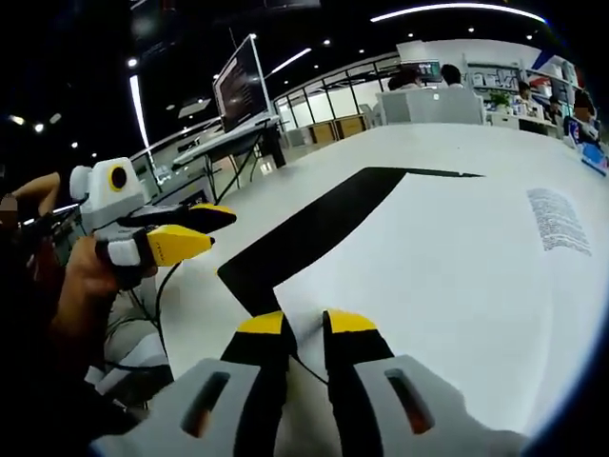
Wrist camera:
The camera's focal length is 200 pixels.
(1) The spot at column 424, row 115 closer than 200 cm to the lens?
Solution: Yes
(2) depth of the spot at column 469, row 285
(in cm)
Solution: Somewhere near 9.7 cm.
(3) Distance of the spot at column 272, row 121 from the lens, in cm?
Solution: 41.0 cm, roughly.
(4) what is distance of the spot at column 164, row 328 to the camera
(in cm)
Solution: It's roughly 14.5 cm from the lens.
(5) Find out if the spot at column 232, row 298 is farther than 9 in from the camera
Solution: No
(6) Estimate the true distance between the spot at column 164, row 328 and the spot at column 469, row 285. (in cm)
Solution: That's roughly 26.7 cm.
